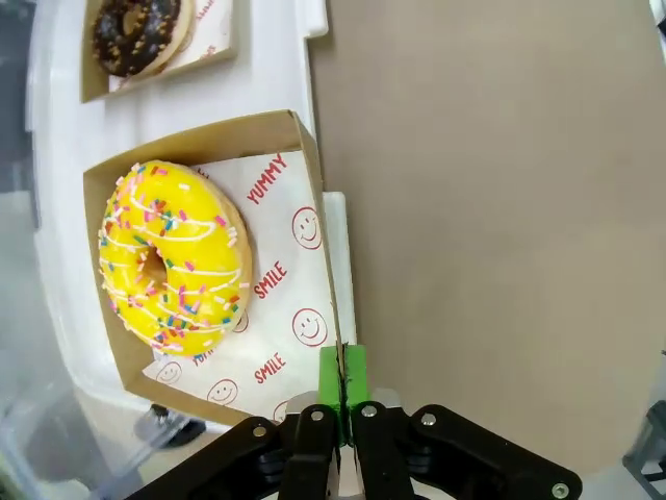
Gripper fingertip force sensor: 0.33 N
Give me the range from the camera to the point at (355, 178). (in centimeters)
=> 23.9 centimeters.
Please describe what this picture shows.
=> A gripper with green fingertips holds the edge of a cardboard tray containing a doughnut with yellow icing and sprinkles, while part of another cardboard tray with a dark-iced doughnut is visible nearby.
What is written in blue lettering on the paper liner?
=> The lettering on the liner is red rather than blue, and it includes the words "YUMMY" and "SMILE".
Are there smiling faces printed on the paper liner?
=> Yes, there are.
distance camera the point at (526, 382)
(in centimeters)
=> 24.4 centimeters.
How far does the camera sit from the point at (554, 475)? (in centimeters)
=> 7.0 centimeters.
what is distance of the point at (281, 297) to the camera
(in centimeters)
=> 18.0 centimeters.
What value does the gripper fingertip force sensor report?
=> The gripper fingertip force sensor reports 0.33 N.
